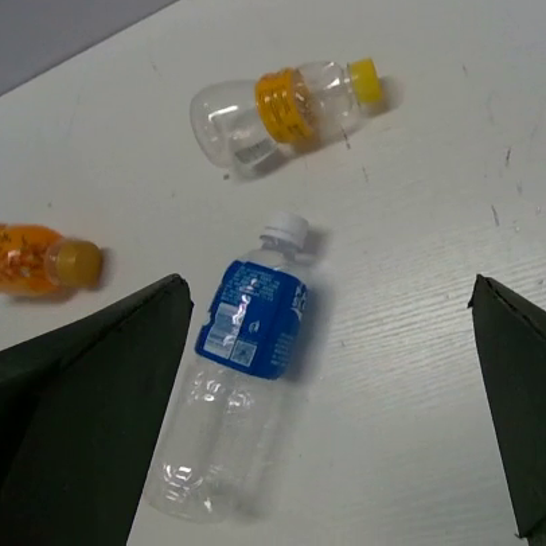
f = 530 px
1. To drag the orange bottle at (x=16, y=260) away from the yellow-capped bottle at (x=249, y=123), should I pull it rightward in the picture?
No
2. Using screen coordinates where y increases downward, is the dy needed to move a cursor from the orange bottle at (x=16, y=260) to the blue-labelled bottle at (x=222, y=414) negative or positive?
Positive
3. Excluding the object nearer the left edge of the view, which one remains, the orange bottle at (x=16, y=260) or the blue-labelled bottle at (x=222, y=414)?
The blue-labelled bottle
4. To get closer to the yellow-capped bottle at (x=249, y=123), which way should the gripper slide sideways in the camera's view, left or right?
Left
